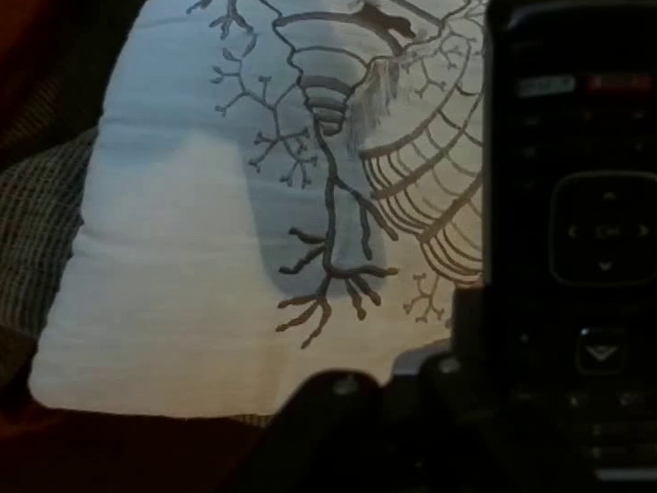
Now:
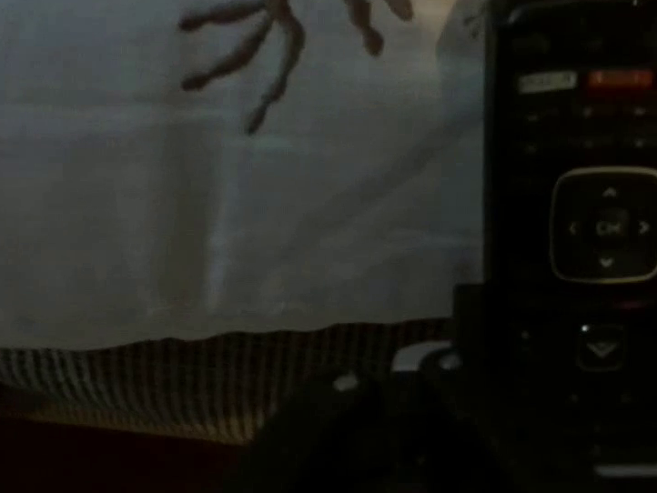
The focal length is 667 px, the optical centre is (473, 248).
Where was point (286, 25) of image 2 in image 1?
[323, 306]
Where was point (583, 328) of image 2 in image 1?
moved
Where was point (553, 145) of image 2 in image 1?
moved
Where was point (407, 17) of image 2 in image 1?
[377, 305]
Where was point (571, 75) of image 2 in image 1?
moved
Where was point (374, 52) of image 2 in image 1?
[361, 319]
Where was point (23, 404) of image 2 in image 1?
hidden
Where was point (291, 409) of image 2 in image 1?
on the gripper
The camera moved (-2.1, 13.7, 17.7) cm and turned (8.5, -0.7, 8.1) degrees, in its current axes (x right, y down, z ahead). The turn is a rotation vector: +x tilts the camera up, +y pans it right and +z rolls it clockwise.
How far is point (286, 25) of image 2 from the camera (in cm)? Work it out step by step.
In image 1: (323, 306)
Lens distortion: small
Corrected for the turn = (323, 306) rotated by (-8.5, 0.7, -8.1) degrees = (345, 428)
Disparity in y = 428 − 25 = 403 px
Pixels from centre = 428 − 248 = 180 px
Depth = (focal length × move down − pixels from centre × move ahead) / disparity = (667 × 13.7 − 180 × 17.7) / 403 = (9137.9 − 3186) / 403 = 5951.9 / 403 = 14.8 cm
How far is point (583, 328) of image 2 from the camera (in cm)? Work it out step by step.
In image 1: it moved, so can't triangulate
Depth ≈ 15.0 cm
